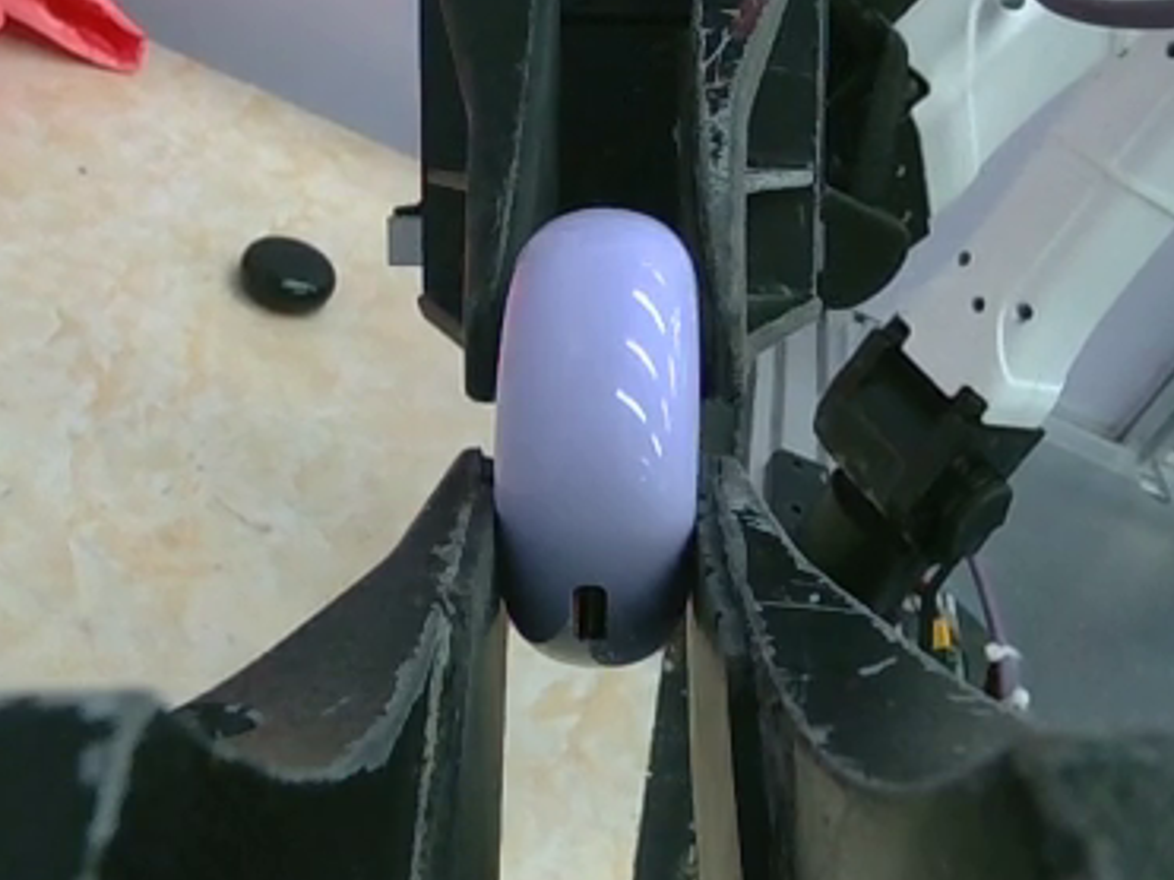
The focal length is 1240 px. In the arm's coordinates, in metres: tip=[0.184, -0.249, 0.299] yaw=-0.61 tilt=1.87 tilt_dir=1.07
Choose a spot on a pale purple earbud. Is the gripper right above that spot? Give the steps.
Pale purple earbud: pixel (596, 378)
Where the gripper would land: below the picture
Offset right in the picture ≈ -0.010 m
Offset up in the picture ≈ -0.022 m, after correcting for the viewing angle (in raw pixels, the point is above the landing spot)
Picture right, in the arm's axes = (cos(yaw), sin(yaw)) = (cos(-0.61), sin(-0.61)) = (0.820, -0.573)
Picture up, in the arm's axes = (-sin(yaw), cos(yaw)) = (0.573, 0.820)
Move = offset right × picture right + offset up × picture up = -0.010 × (0.820, -0.573) + (-0.022) × (0.573, 0.820) = (-0.021, -0.012) m
New position = tip + move = (0.184, -0.249) + (-0.021, -0.012) = (0.163, -0.261) m
Distance to move = √((-0.021)² + (-0.012)²) = 0.024 m
Lined up (within 0.02 m)? 0.024 ≥ 0.02, so no
